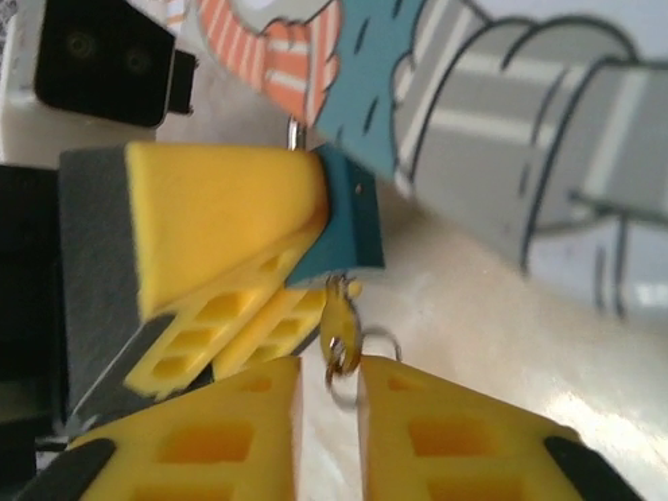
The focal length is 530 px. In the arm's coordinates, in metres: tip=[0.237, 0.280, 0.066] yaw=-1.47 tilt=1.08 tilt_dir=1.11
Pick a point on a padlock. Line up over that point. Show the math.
Padlock: at (353, 226)
Going straight down, the gripper lands at: (532, 337)
Error right in the image ≈ -0.001 m
Error up in the image ≈ 0.027 m
Image right, in the arm's axes = (cos(yaw), sin(yaw)) = (cos(-1.47), sin(-1.47)) = (0.101, -0.995)
Image up, in the arm's axes = (-sin(yaw), cos(yaw)) = (0.995, 0.101)
Move = error right × image right + error up × image up = -0.001 × (0.101, -0.995) + 0.027 × (0.995, 0.101) = (0.027, 0.004) m
Target = tip + move = (0.237, 0.280) + (0.027, 0.004) = (0.264, 0.284) m
Length of the move = √(0.027² + 0.004²) = 0.027 m
Lined up already (within 0.02 m)? 0.027 ≥ 0.02, so no
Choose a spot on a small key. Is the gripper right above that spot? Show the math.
Small key: at (337, 337)
Going straight down, the gripper lands at: (532, 337)
Error right in the image ≈ -0.004 m
Error up in the image ≈ 0.006 m
Image right, in the arm's axes = (cos(yaw), sin(yaw)) = (cos(-1.47), sin(-1.47)) = (0.101, -0.995)
Image up, in the arm's axes = (-sin(yaw), cos(yaw)) = (0.995, 0.101)
Move = error right × image right + error up × image up = -0.004 × (0.101, -0.995) + 0.006 × (0.995, 0.101) = (0.006, 0.005) m
Target = tip + move = (0.237, 0.280) + (0.006, 0.005) = (0.243, 0.285) m
Length of the move = √(0.006² + 0.005²) = 0.008 m
Lined up (within 0.02 m)? 0.008 < 0.02, so yes
